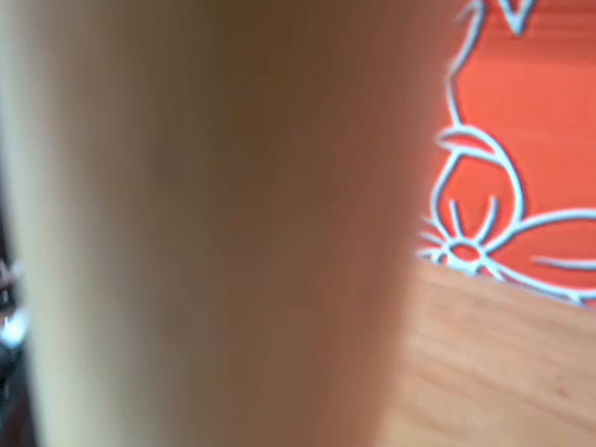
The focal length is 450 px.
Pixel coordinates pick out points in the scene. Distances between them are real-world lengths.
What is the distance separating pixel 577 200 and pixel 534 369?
14.0 centimetres

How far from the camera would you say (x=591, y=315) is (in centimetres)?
41.0

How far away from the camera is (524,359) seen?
0.364 metres

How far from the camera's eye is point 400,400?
12.74 inches

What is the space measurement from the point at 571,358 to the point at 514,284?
0.345ft

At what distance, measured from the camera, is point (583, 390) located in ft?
1.135

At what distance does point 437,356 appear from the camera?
0.361 m

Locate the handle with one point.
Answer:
(225,222)

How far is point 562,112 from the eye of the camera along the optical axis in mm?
400

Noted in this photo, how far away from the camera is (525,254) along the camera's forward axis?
1.490ft

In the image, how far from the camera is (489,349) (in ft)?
1.215

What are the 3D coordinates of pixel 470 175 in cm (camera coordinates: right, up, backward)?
(14.6, 4.0, -44.8)

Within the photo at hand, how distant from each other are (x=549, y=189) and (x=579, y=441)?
0.190 m

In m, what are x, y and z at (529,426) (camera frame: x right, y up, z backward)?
(0.137, -0.119, -0.317)
